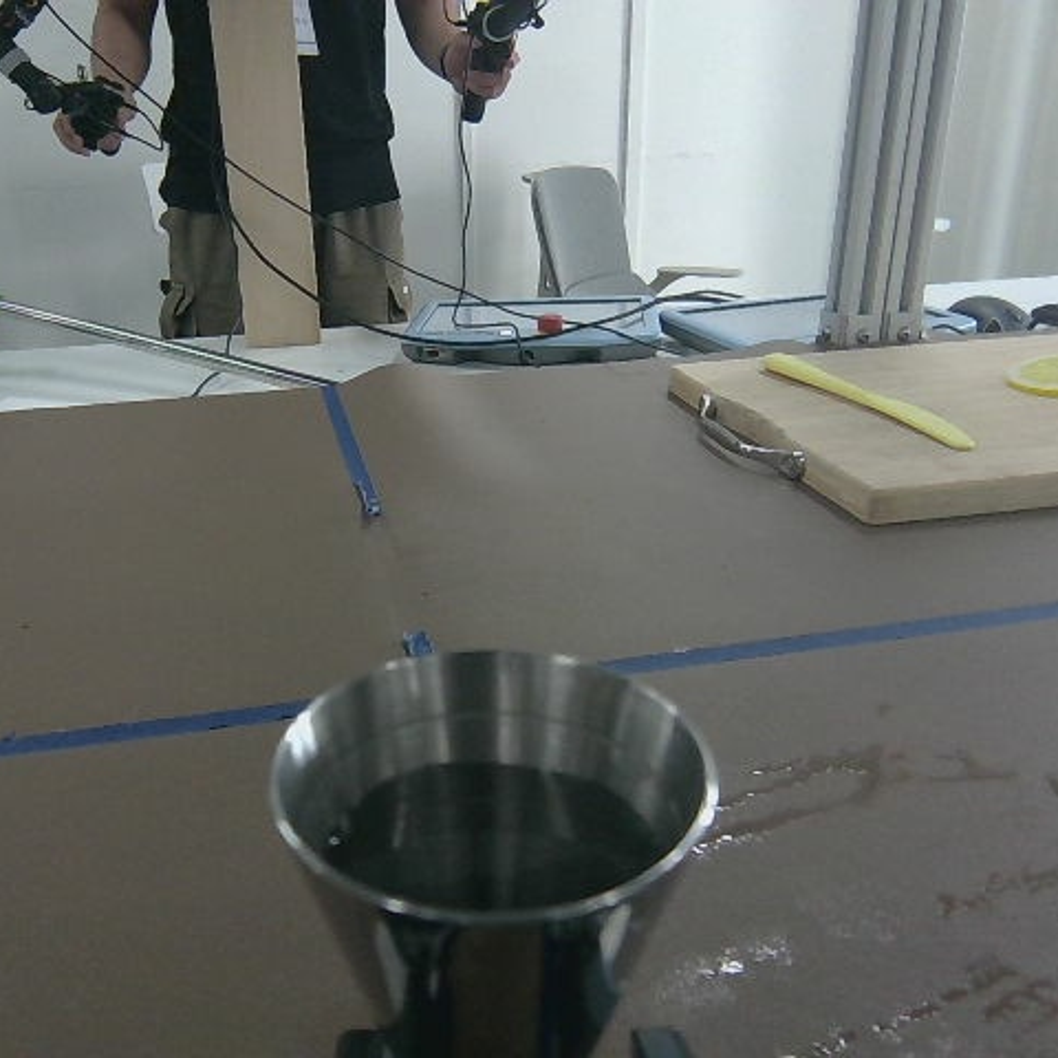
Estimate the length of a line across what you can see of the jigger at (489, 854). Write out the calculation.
True span ≈ 5.9 cm
Edges: (294, 854), (688, 854)
Span in the image = 688 - 294 = 394 px
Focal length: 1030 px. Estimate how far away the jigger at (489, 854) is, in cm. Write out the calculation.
Depth = focal length * true span / span in the image = 1030 * 5.9 / 394 = 15.4 cm
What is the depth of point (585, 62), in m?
2.476
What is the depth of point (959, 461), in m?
0.479
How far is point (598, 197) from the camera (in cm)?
230.2
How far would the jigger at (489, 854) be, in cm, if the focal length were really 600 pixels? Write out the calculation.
Depth = focal length * true span / span in the image = 600 * 5.9 / 394 = 9.0 cm
